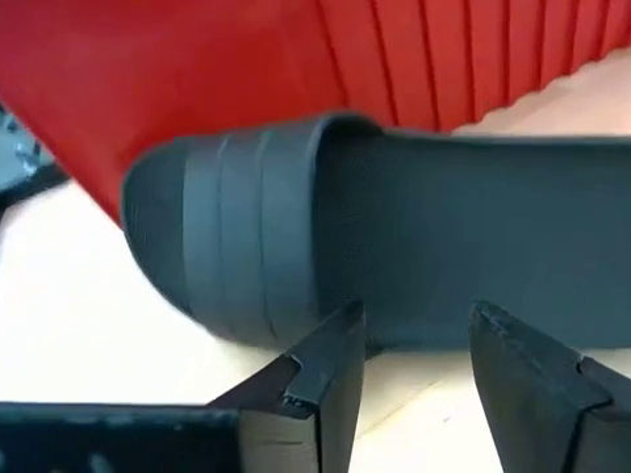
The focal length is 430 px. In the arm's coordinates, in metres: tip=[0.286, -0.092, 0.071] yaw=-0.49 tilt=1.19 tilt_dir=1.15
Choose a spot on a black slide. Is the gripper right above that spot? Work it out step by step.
Black slide: at (293, 217)
Spot straight below the gripper: (432, 447)
Error right in the image ~ -0.033 m
Error up in the image ~ 0.038 m
Image right, in the arm's axes = (cos(yaw), sin(yaw)) = (cos(-0.49), sin(-0.49)) = (0.882, -0.471)
Image up, in the arm's axes = (-sin(yaw), cos(yaw)) = (0.471, 0.882)
Move = error right * image right + error up * image up = -0.033 * (0.882, -0.471) + 0.038 * (0.471, 0.882) = (-0.011, 0.049) m
Goal = tip + move = (0.286, -0.092) + (-0.011, 0.049) = (0.275, -0.043) m
Length of the move = sqrt((-0.011)**2 + 0.049**2) = 0.050 m
Lined up (within 0.02 m)? 0.050 >= 0.02, so no
